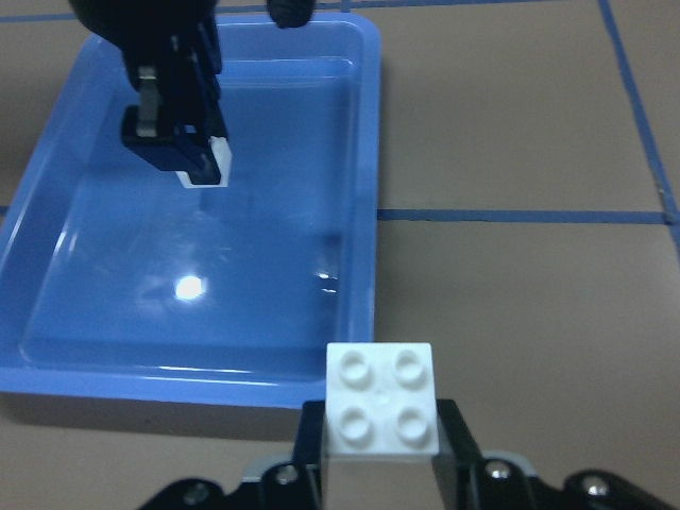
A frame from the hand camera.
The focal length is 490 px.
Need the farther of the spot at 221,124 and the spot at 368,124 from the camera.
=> The spot at 368,124.
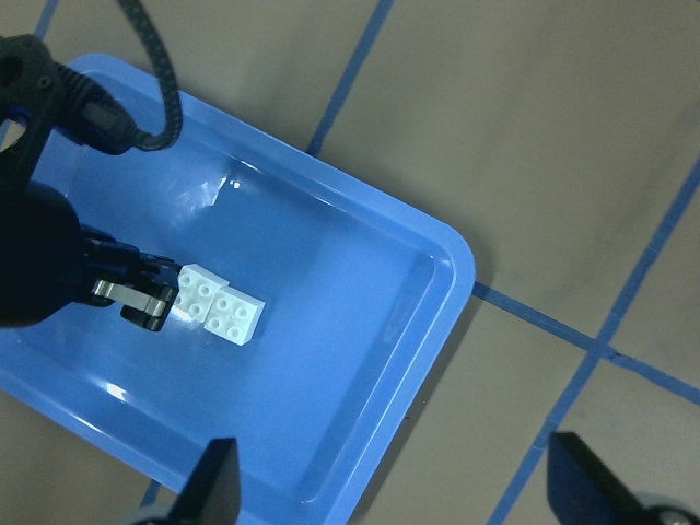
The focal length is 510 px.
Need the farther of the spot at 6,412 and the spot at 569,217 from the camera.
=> The spot at 6,412.
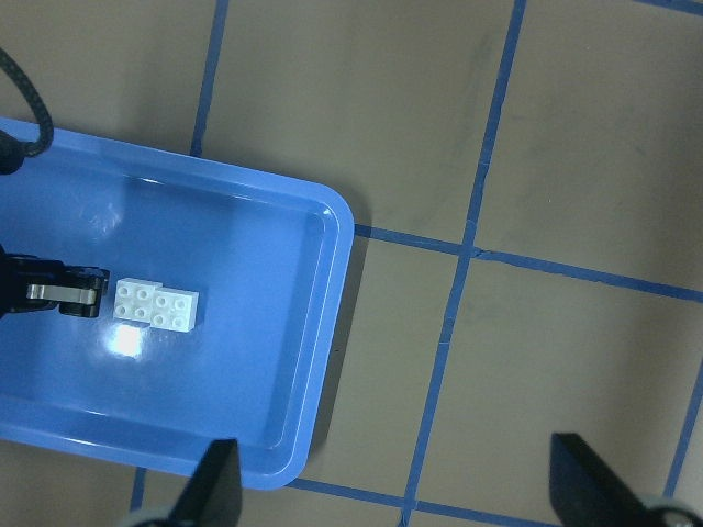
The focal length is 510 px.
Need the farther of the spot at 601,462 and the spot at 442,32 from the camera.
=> The spot at 442,32.
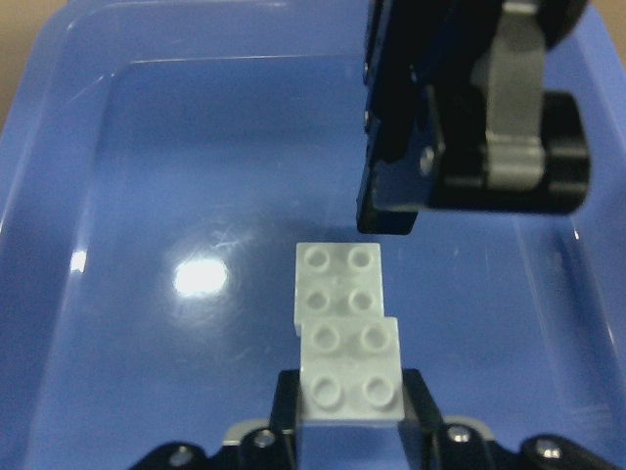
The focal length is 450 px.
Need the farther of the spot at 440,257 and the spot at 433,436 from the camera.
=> The spot at 440,257.
